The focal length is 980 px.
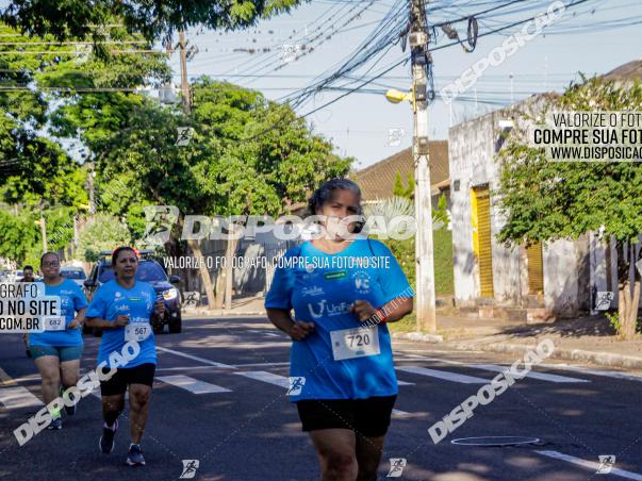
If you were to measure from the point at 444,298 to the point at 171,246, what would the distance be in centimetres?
1913

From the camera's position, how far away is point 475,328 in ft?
84.3

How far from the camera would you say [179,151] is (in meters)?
42.4

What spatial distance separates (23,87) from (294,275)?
21626mm

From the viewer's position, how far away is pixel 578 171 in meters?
18.4

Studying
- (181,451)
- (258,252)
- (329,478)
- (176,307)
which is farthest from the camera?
(258,252)

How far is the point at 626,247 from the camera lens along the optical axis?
2293cm

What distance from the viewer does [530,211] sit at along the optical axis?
62.3 ft

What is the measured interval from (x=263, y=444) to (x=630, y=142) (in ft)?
38.0

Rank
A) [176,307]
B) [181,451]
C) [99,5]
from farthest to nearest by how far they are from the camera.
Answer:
[176,307], [99,5], [181,451]

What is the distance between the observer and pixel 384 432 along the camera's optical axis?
504 cm

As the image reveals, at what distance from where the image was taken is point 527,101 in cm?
2733

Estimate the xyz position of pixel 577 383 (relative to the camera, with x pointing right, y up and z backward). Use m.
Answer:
(3.56, -1.99, -13.67)

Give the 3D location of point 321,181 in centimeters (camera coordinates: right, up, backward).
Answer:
(0, 282, -4660)

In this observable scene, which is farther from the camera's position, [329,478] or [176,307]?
[176,307]

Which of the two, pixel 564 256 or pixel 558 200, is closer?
pixel 558 200

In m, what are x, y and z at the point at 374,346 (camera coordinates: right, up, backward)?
(0.27, -0.54, -5.00)

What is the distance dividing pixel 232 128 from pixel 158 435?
142 feet

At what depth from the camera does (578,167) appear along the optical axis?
18.5 meters

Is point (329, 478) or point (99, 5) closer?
point (329, 478)

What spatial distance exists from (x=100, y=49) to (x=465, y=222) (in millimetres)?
20441

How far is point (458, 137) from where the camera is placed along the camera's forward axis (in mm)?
32654

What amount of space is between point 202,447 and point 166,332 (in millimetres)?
17911
